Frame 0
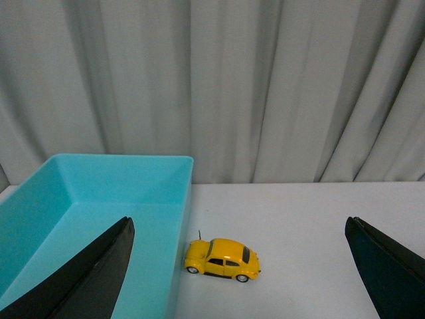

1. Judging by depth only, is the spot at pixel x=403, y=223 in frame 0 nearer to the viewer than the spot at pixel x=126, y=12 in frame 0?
no
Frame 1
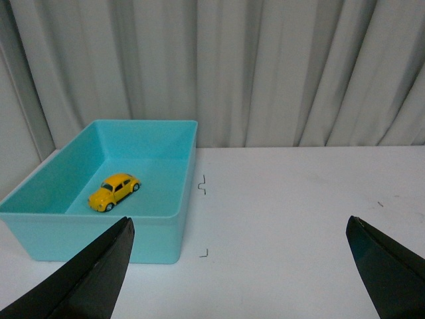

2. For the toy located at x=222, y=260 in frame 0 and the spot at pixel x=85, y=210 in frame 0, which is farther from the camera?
the spot at pixel x=85, y=210 in frame 0
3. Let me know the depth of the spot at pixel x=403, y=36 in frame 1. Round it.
53 cm
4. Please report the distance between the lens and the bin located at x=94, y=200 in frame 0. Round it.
49 cm
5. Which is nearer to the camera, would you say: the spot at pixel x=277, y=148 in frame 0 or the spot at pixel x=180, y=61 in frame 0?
the spot at pixel x=180, y=61 in frame 0
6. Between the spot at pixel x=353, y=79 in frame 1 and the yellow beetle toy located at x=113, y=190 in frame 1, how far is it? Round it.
55 cm
